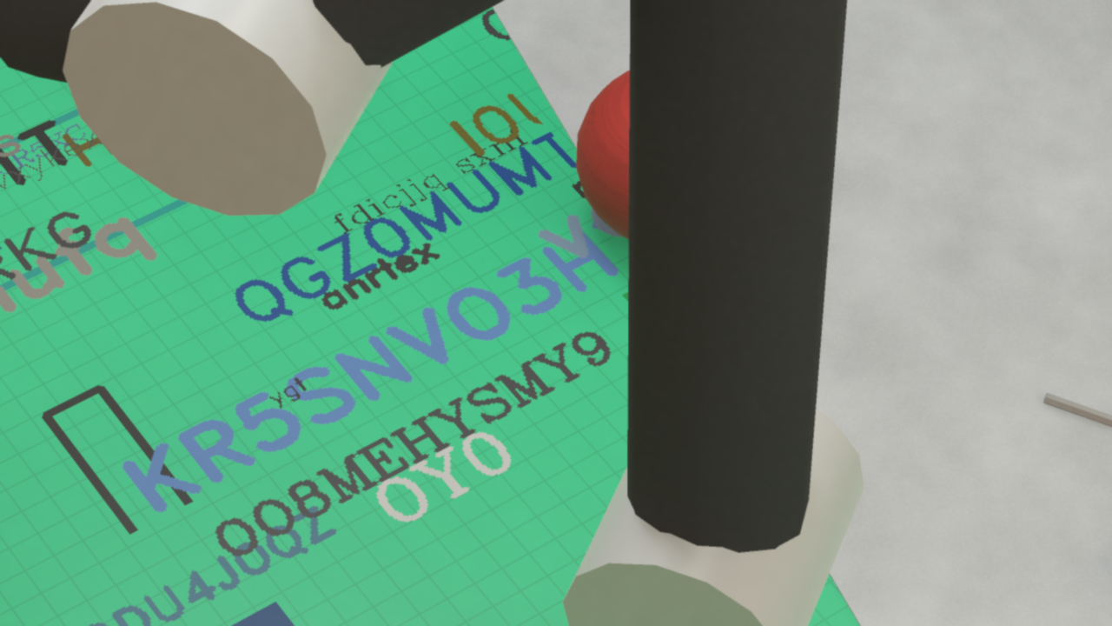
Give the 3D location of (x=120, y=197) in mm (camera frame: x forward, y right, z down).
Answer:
(1197, -165, -44)

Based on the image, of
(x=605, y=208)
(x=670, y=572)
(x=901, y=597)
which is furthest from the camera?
(x=605, y=208)

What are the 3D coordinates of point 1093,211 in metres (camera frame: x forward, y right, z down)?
(1.206, 0.205, -0.039)

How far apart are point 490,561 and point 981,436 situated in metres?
0.184

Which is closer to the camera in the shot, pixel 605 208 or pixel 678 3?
pixel 678 3

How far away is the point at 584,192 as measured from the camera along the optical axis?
1.171 metres

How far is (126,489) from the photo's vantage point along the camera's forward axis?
3.640 feet

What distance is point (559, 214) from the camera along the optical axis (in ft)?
3.931

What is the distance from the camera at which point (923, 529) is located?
1.107 metres

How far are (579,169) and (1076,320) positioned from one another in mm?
192

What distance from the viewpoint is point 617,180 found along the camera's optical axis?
1.147 m

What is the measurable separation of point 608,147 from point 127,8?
43.4cm

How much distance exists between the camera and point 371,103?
1.232 m

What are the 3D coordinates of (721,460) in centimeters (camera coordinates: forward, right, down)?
(86.8, 4.5, 4.0)

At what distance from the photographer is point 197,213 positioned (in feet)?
3.915

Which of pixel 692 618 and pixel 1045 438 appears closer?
pixel 692 618

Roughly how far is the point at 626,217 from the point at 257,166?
411 millimetres

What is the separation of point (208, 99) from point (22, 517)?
0.390 m

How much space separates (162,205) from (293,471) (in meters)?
0.136

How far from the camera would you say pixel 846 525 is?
943 millimetres

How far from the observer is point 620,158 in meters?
1.145

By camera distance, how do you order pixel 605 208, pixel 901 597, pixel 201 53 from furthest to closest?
pixel 605 208 > pixel 901 597 > pixel 201 53
